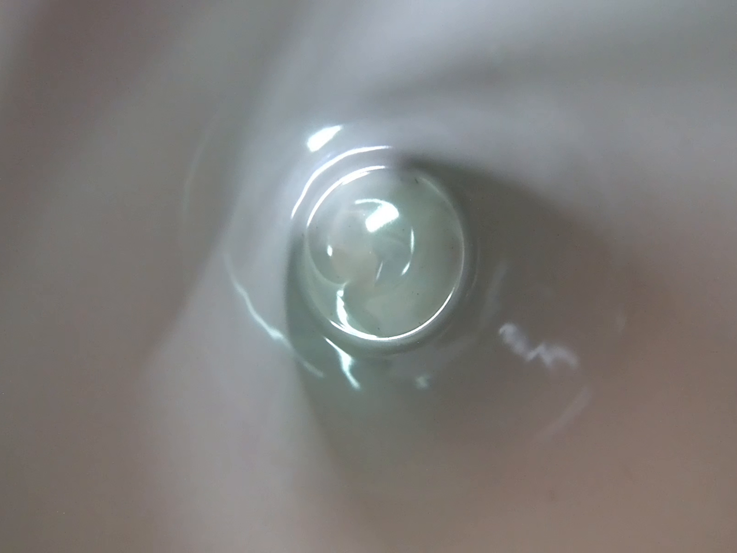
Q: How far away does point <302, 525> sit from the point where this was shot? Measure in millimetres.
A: 82
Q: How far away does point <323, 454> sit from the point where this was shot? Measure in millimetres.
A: 82
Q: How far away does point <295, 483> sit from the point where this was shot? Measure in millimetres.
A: 73
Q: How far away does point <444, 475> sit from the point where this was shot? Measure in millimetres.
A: 79
